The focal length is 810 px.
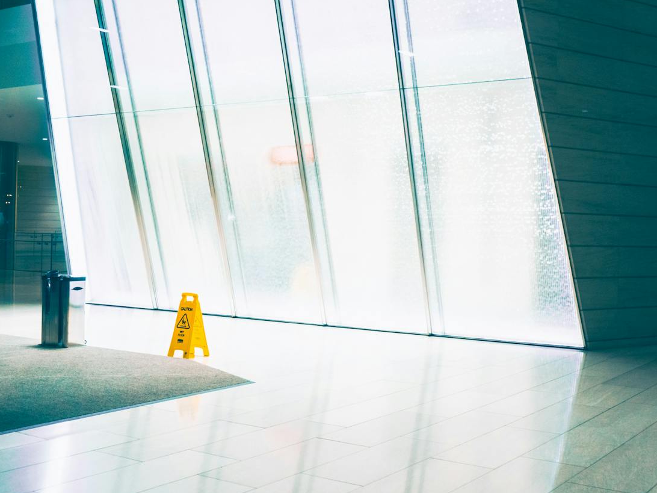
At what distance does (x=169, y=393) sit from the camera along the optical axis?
7044 millimetres

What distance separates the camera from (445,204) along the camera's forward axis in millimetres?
11113

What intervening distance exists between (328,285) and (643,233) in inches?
172

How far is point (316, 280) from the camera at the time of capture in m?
12.6

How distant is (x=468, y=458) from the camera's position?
5.42 metres

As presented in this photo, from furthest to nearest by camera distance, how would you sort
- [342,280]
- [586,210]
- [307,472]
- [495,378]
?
[342,280] → [586,210] → [495,378] → [307,472]

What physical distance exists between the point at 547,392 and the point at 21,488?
5002mm

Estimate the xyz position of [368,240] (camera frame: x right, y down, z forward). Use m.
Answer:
(0.57, -0.09, 11.92)

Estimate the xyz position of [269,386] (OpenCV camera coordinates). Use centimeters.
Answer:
(-56, 131, 763)

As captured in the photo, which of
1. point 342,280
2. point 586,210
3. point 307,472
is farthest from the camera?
point 342,280

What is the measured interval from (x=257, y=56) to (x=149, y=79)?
6.90ft

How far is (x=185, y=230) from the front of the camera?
1354cm

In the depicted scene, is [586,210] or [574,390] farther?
[586,210]

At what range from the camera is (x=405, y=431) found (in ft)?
20.0

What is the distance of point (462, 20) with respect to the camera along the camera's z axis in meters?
10.3

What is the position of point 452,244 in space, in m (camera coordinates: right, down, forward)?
(1.65, -0.04, 11.18)

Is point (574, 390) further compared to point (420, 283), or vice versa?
point (420, 283)

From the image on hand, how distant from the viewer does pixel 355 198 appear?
11858 millimetres

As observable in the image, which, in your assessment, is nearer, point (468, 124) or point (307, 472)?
point (307, 472)

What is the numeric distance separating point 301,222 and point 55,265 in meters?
17.5

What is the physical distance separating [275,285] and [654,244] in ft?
17.8

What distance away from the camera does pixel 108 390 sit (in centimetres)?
698

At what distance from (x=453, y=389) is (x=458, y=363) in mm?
1582
